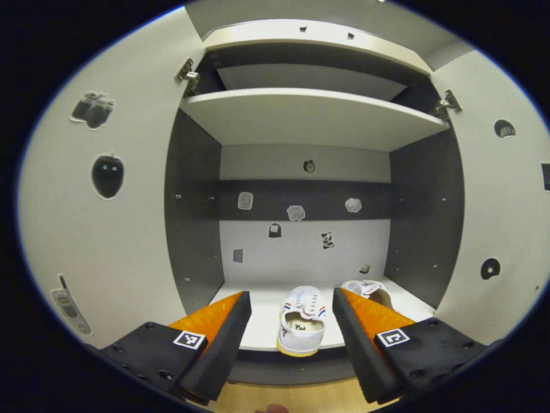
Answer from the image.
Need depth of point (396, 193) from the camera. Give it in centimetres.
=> 42.9 centimetres.
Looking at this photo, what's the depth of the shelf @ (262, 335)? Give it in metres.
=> 0.244 metres.
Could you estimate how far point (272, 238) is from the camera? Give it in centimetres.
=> 46.9 centimetres.
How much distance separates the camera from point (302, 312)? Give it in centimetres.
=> 24.3 centimetres.
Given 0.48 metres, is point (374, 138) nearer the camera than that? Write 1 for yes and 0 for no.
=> 1
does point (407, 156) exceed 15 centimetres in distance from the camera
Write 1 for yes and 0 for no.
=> 1
